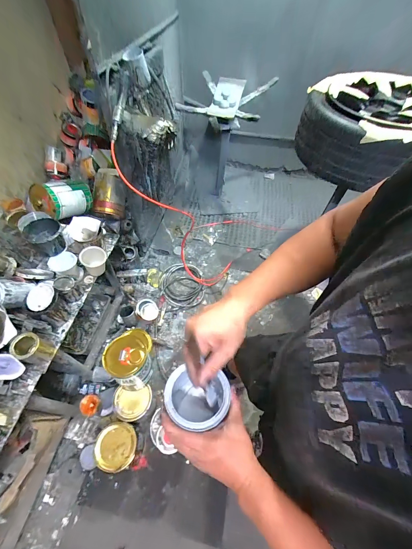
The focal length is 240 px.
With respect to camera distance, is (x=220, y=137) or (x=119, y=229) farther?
(x=220, y=137)

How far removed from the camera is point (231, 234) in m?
1.934

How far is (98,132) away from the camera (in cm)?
138.5

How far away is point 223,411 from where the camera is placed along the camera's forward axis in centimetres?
39.0

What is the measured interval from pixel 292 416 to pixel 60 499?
4.199 feet

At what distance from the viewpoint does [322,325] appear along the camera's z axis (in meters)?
0.294

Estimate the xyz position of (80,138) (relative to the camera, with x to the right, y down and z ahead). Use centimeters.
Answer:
(-72.7, -79.2, 139.0)

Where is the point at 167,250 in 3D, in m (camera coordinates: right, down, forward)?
(-0.292, -0.185, 1.823)

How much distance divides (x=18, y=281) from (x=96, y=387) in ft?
2.267

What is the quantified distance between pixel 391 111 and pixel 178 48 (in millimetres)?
1086

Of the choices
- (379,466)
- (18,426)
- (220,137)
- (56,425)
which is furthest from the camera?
(220,137)

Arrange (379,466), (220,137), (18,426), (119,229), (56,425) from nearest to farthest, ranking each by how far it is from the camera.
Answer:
(379,466), (18,426), (56,425), (119,229), (220,137)

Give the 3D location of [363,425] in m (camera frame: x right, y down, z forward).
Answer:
(0.147, 0.141, 0.223)

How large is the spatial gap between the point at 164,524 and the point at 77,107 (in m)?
2.114

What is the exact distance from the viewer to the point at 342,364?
259 millimetres

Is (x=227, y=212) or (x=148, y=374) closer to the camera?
(x=148, y=374)

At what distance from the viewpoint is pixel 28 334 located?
0.716 meters

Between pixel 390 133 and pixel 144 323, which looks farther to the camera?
pixel 144 323

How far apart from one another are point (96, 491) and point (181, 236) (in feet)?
5.067

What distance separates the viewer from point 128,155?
105.6 cm

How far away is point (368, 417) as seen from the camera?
0.723ft

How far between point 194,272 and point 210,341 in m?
1.398

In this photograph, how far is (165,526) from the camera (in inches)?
38.42
